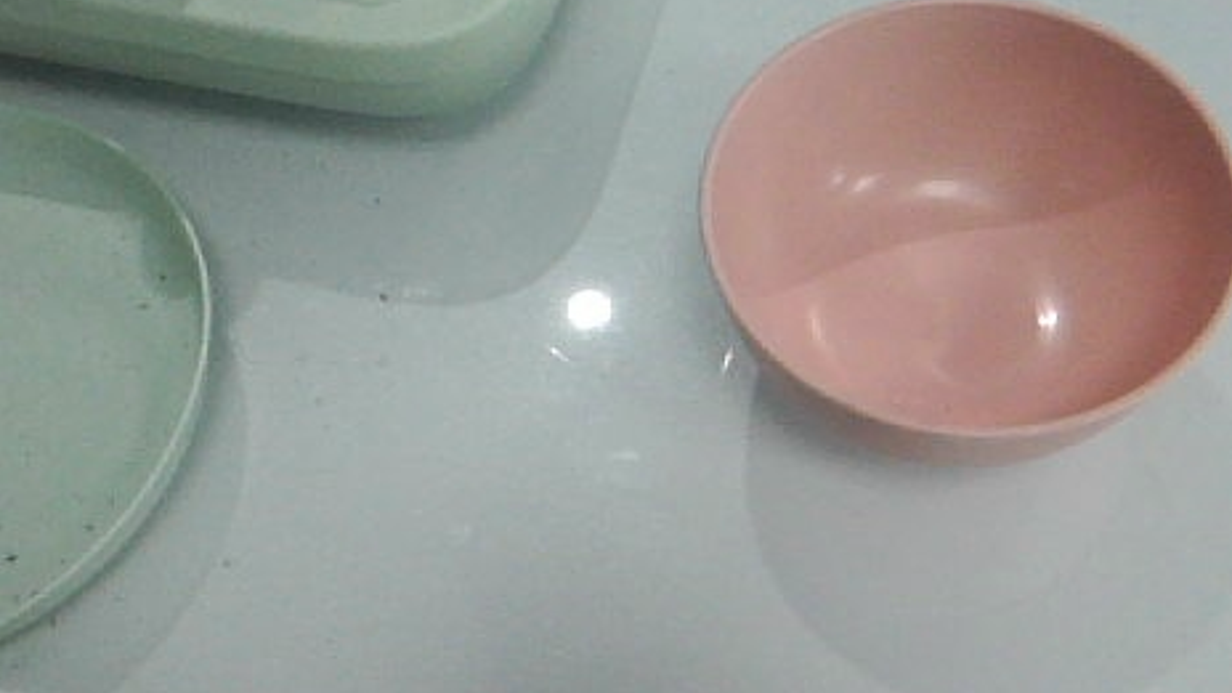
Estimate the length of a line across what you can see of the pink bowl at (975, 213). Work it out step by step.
Actual size ≈ 13.6 cm
Edge pixels: (735, 101), (1206, 336)
Size in the image = √((1206 - 735)² + (336 - 101)²) = 526 px
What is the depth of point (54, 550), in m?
0.351
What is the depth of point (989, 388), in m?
0.359
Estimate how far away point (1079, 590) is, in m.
0.347
